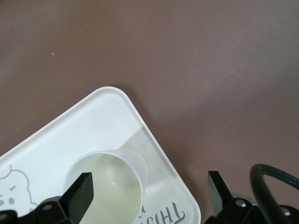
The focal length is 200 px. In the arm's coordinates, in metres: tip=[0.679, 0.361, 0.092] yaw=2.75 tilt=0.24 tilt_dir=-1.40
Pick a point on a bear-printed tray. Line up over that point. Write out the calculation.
Bear-printed tray: pixel (76, 128)
Where the gripper would land: (162, 155)
Gap right in the picture ~ -0.120 m
Gap up in the picture ~ 0.036 m
Picture right, in the arm's axes = (cos(yaw), sin(yaw)) = (cos(2.75), sin(2.75)) = (-0.924, 0.382)
Picture up, in the arm's axes = (-sin(yaw), cos(yaw)) = (-0.382, -0.924)
Move = gap right * picture right + gap up * picture up = -0.120 * (-0.924, 0.382) + 0.036 * (-0.382, -0.924) = (0.097, -0.079) m
New position = tip + move = (0.679, 0.361) + (0.097, -0.079) = (0.776, 0.282) m
Distance to move = sqrt(0.097**2 + (-0.079)**2) = 0.125 m
Lined up before moving (within 0.02 m)? 0.125 >= 0.02, so no
